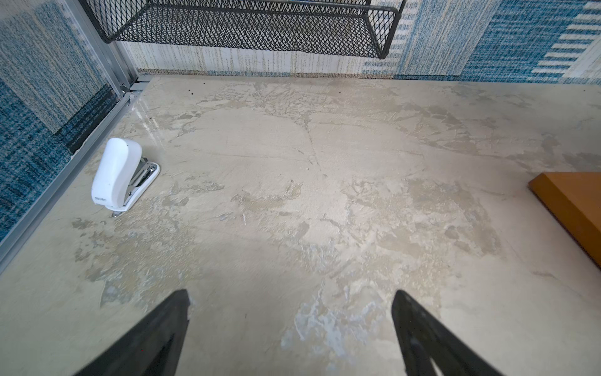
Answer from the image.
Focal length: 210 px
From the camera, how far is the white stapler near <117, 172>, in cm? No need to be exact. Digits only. 19
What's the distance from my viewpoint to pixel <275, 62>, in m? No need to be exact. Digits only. 0.36
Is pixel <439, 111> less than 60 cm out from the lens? Yes
